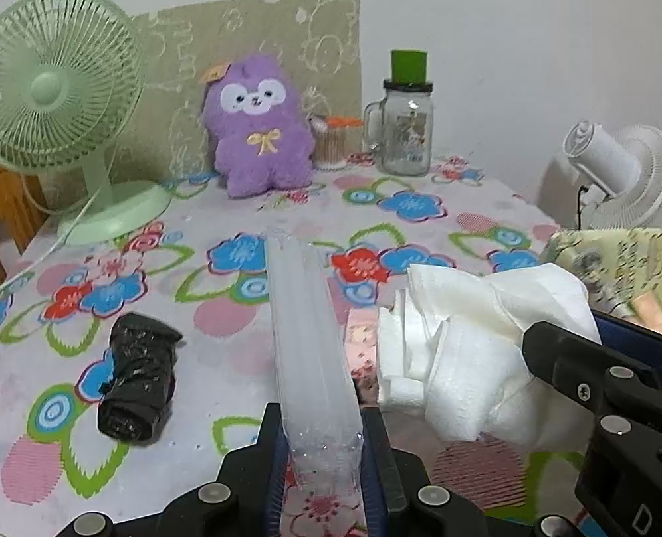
distance camera to the point at x=187, y=534	2.3 in
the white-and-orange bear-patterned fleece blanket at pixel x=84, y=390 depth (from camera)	not in this picture
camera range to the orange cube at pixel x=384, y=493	no orange cube in this image
distance from the point at x=640, y=287 to the point at x=244, y=510	13.3 in
pixel of the flowered table	x=207, y=444
